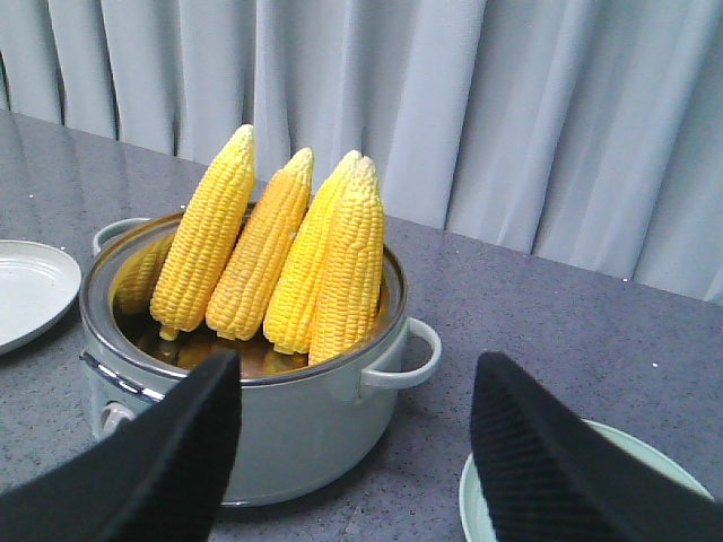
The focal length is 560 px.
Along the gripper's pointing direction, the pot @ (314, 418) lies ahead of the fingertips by 19.2 cm.
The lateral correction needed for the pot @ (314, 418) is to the left.
